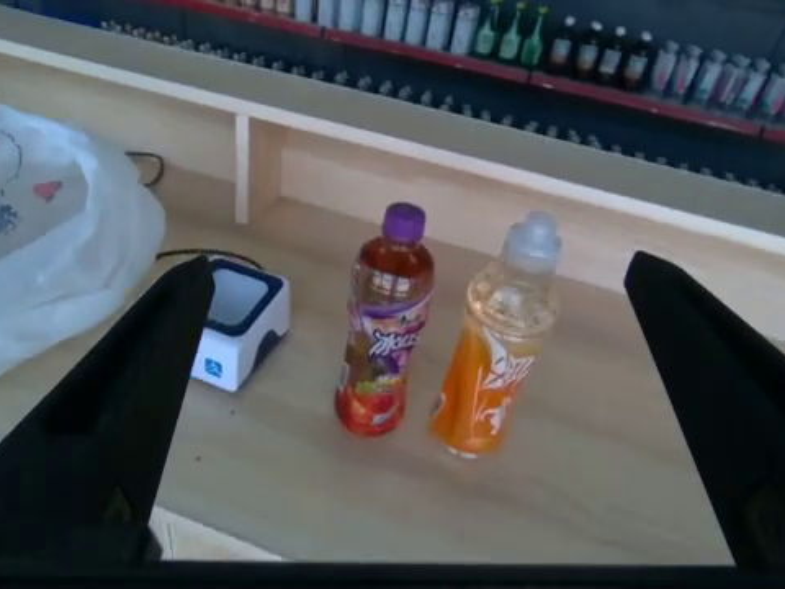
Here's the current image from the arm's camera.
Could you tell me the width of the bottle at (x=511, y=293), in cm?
5.0 centimeters
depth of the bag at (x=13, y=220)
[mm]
615 millimeters
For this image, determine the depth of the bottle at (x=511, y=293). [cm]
32.5 centimeters
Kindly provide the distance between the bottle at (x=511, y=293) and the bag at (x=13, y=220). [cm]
58.9 centimeters
